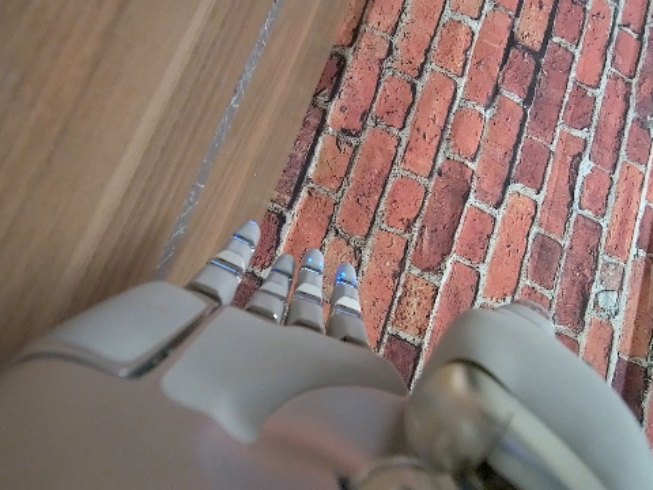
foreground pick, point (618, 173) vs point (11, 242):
Point (11, 242).
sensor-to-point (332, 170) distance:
20.3 inches.
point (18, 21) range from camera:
3.6 inches.
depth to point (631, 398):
19.7 inches.
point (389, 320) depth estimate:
19.0 inches.
